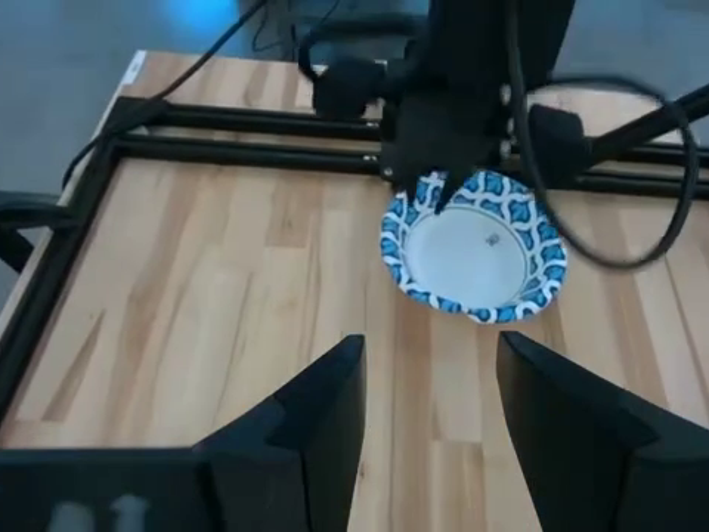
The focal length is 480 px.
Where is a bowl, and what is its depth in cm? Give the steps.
Pixel: (474, 257)
Edge pixels: (381, 247), (563, 247)
Size in the image = 563 − 381 = 182 px
Physical size ≈ 17.9 cm
Depth = focal length × physical size ÷ size in the image = 480 × 17.9 ÷ 182 = 47.2 cm
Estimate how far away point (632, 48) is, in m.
2.180
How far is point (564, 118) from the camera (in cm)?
32.6
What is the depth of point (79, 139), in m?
1.769
